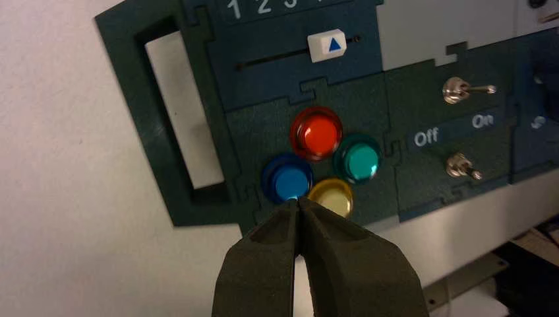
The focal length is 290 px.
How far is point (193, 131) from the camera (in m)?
0.239
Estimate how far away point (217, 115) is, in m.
0.156
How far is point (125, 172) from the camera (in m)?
0.236
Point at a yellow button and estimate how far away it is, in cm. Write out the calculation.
Position in the image: (331, 193)
Edges: (315, 184), (352, 204)
Span in pixels = √((352 - 315)² + (204 - 184)²) = 42 px
Actual span ≈ 2.7 cm
Distance from the camera = focal length × actual span / span in pixels = 290 × 2.7 / 42 = 18.6 cm
